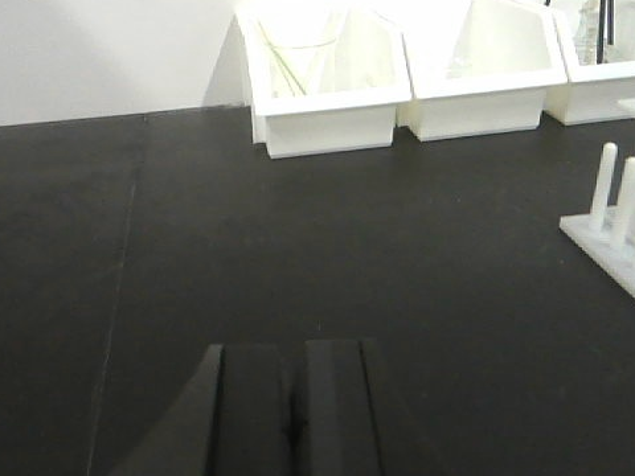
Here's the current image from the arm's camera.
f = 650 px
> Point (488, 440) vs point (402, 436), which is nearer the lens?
Point (402, 436)
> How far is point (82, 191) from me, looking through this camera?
626 mm
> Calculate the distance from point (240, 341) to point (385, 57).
387 mm
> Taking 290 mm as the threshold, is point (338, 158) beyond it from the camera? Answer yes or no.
Yes
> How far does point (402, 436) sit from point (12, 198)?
613 mm
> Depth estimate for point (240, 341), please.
410 mm
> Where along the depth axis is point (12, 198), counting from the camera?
617 mm
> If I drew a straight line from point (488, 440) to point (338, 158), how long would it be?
388 mm
